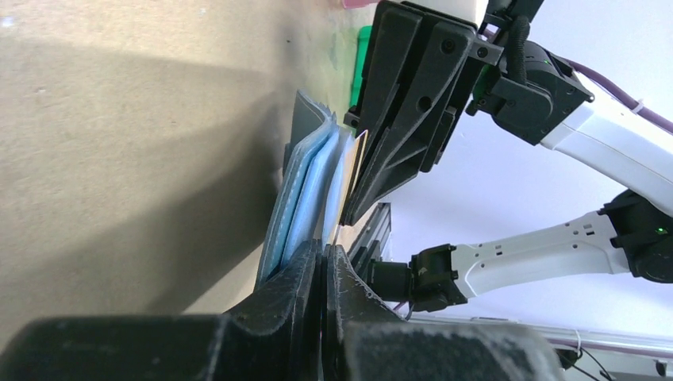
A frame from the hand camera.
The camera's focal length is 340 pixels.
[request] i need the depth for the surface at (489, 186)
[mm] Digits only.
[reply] 754
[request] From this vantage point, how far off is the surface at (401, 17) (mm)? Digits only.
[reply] 193
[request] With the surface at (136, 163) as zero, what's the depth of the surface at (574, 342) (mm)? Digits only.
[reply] 626
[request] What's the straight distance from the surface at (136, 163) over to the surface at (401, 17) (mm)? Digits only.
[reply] 156
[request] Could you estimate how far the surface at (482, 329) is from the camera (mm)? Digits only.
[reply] 33
